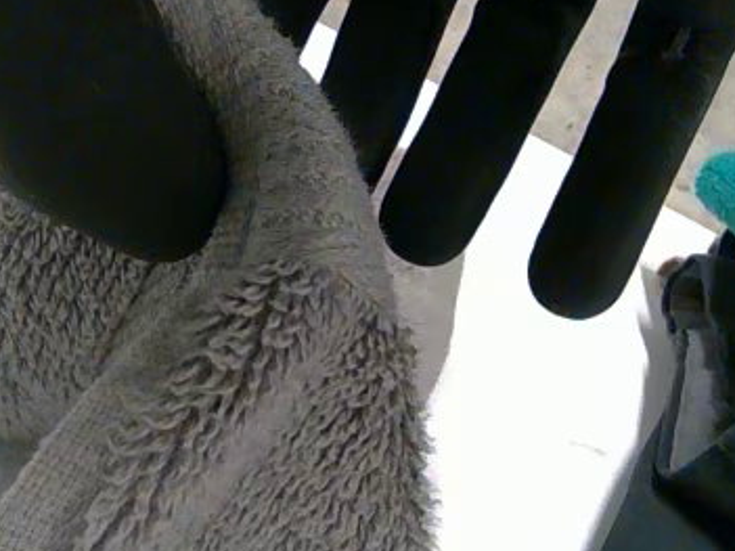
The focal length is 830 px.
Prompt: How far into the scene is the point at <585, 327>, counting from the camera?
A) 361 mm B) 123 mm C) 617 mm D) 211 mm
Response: A

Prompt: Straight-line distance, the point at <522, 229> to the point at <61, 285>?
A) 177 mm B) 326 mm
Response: B

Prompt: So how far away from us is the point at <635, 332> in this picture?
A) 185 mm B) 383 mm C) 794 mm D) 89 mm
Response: B

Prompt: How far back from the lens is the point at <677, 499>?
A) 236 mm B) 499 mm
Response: A

